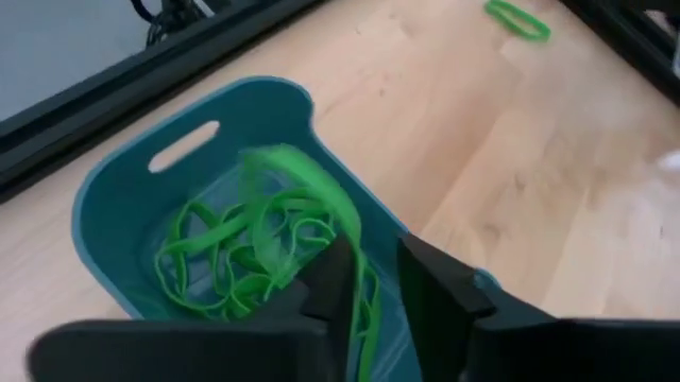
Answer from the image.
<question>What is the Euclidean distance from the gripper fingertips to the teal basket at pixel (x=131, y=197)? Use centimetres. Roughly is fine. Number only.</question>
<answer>9</answer>
